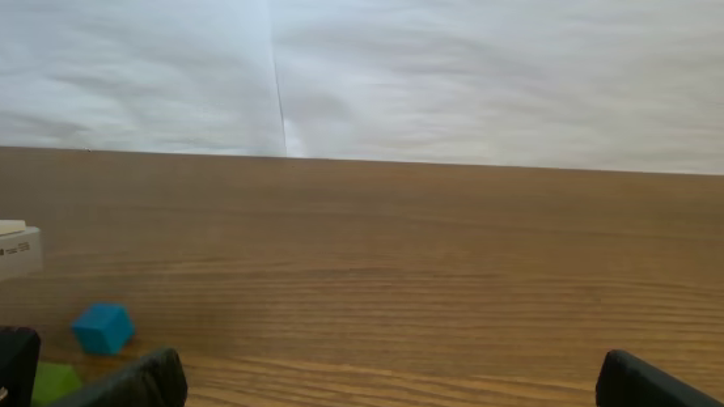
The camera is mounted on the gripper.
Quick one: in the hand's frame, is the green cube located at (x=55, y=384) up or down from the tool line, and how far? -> Down by 135 millimeters.
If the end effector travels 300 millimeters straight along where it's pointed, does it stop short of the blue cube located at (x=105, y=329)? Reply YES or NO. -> NO.
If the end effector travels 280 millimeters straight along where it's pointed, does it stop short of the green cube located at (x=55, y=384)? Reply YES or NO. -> NO.
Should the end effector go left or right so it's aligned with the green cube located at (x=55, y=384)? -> Left.
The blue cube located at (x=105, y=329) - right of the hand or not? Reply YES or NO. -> NO.
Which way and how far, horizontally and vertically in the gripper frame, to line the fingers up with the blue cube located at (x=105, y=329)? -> Left by 215 millimeters; down by 135 millimeters.
